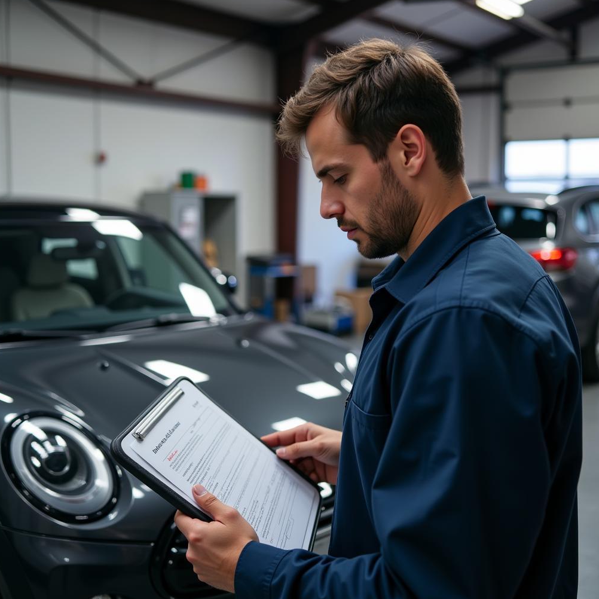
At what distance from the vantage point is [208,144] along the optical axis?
7.92 metres

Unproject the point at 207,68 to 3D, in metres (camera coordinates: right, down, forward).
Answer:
(-1.09, -2.72, 7.77)

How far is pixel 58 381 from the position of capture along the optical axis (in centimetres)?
188

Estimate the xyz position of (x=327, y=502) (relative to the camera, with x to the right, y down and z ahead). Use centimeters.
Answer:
(7, 52, 171)

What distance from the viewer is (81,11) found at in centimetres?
638

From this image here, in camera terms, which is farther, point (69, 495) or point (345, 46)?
point (69, 495)

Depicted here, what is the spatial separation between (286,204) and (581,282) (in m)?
4.47

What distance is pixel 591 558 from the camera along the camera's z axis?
2722 millimetres

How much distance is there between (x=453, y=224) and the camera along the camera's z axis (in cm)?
93

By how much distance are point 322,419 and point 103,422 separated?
24.9 inches

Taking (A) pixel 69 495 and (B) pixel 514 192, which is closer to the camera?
(A) pixel 69 495

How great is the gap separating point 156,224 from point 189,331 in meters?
0.70

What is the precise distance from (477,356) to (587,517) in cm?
276

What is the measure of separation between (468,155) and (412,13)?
3.29 meters

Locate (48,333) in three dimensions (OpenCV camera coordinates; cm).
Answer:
(-86, 12, 226)

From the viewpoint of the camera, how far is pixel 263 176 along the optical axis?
877 cm

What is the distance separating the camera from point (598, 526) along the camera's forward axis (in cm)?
301

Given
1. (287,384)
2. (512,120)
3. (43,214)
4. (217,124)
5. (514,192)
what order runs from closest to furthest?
(287,384)
(43,214)
(514,192)
(217,124)
(512,120)

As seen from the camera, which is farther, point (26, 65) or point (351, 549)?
point (26, 65)

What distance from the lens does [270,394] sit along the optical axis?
6.65ft

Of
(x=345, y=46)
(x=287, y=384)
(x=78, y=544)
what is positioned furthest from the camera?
(x=287, y=384)

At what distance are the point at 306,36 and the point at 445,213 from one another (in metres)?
7.66

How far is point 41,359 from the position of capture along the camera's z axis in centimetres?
202
